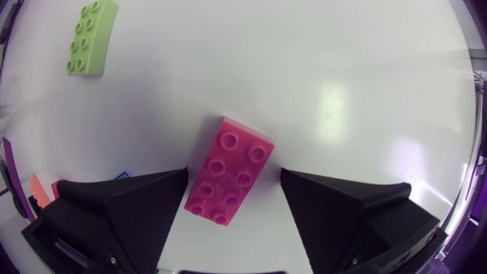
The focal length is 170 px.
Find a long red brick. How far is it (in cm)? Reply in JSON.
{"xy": [227, 171], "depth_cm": 10.1}
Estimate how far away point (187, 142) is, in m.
0.111
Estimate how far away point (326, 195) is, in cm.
6.3
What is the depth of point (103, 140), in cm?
11.2
